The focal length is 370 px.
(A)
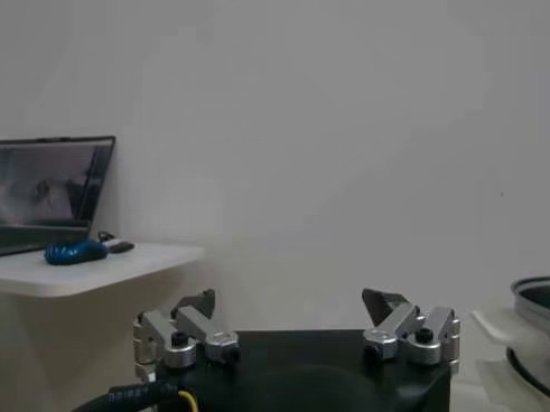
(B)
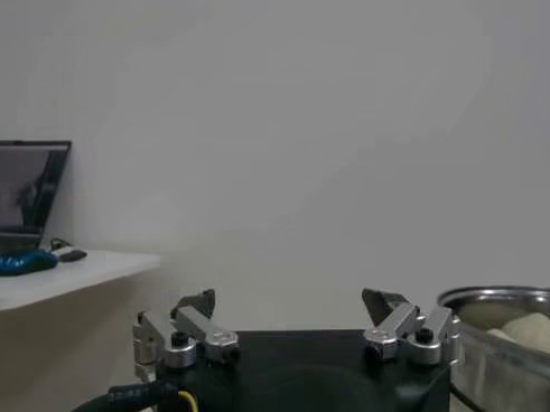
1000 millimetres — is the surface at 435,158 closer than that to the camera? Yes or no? Yes.
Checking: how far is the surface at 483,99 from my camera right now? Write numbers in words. Six hundred fourteen millimetres.
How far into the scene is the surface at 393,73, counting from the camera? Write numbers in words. Six hundred thirty-two millimetres.
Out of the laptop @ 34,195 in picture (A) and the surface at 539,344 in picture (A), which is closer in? The surface at 539,344 in picture (A).
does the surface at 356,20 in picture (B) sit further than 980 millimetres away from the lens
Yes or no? No.
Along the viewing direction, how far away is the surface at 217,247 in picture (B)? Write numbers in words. Six hundred sixty-eight millimetres.
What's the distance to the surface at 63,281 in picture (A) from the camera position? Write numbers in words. Three hundred seventy-five millimetres.
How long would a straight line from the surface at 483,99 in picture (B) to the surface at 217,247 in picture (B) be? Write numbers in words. Five hundred sixteen millimetres.
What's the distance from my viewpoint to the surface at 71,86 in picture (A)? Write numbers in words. Seven hundred forty-seven millimetres.
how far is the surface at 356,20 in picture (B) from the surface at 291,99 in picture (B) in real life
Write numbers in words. One hundred seventy-two millimetres.
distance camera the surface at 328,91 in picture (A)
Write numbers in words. Six hundred thirty-six millimetres.
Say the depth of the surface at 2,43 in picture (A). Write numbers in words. Seven hundred eighty-six millimetres.
